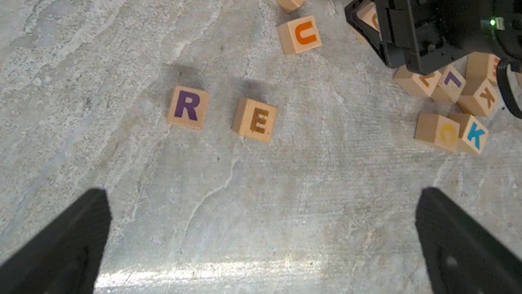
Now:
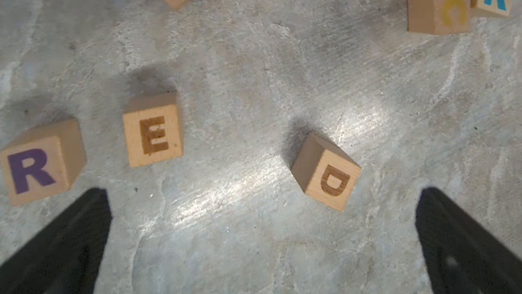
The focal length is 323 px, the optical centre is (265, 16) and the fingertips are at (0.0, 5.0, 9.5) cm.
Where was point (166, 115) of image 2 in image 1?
[270, 112]
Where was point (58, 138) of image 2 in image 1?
[205, 95]
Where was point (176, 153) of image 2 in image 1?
[266, 139]
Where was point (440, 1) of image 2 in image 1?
[442, 123]
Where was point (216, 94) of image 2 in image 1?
[288, 120]
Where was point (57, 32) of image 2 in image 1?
[218, 36]
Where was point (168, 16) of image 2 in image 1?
[279, 56]
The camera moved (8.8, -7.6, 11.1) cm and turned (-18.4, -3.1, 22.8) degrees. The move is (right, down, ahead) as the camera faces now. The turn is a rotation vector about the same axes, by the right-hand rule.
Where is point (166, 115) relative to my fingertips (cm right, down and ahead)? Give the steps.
In image 1: (270, 112)
Lens distortion: small
With the camera's turn undone = (270, 112) rotated by (18.4, 3.1, -22.8) degrees = (302, -4)
Parallax in x = 302 - 166 = 136 px
Pixels from centre = 302 - 265 = 37 px
Depth = (focal length · move right - pixels from centre · move ahead) / parallax = (323 · 8.8 - 37 · 11.1) / 136 = (2842.4 - 410.7) / 136 = 2431.7 / 136 = 17.9 cm
Right of the camera ≈ -5.5 cm
Down from the camera ≈ 5.1 cm
Offset = (right, down, depth) - fingertips = (-5.5, 5.1, 17.9) - (0.0, 5.0, 9.5) = (-5.5, 0.1, 8.4) cm
Between the fingers? no
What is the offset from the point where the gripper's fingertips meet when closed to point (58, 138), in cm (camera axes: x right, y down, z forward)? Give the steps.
In image 1: (205, 95)
Lens distortion: small
With the camera's turn undone = (205, 95) rotated by (18.4, 3.1, -22.8) degrees = (238, 5)
Parallax in x = 238 - 58 = 180 px
Pixels from centre = 238 - 265 = -27 px
Depth = (focal length · move right - pixels from centre · move ahead) / parallax = (323 · 8.8 - (-27) · 11.1) / 180 = (2842.4 - (-299.7)) / 180 = 3142.1 / 180 = 17.5 cm
Right of the camera ≈ -11.3 cm
Down from the camera ≈ 6.1 cm
Offset = (right, down, depth) - fingertips = (-11.3, 6.1, 17.5) - (0.0, 5.0, 9.5) = (-11.3, 1.1, 8.0) cm
Between the fingers? no
